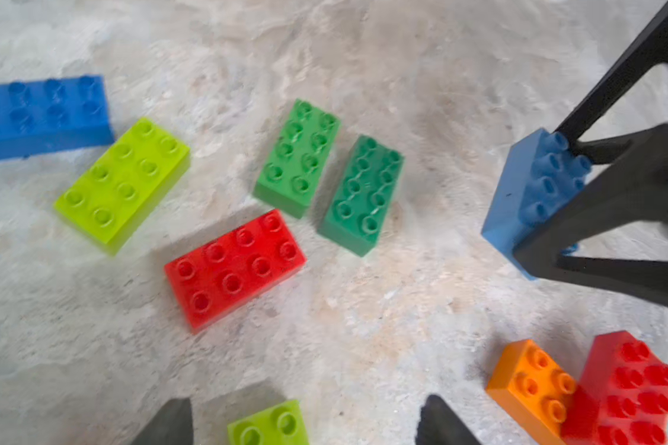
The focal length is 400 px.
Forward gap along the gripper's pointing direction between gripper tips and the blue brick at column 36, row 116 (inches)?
~5.2 inches
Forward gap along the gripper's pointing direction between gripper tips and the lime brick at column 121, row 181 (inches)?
~4.4 inches
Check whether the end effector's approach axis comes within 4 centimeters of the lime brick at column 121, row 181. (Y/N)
N
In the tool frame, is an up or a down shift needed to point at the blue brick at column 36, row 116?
up
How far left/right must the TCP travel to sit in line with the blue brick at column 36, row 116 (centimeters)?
13.6 centimeters left
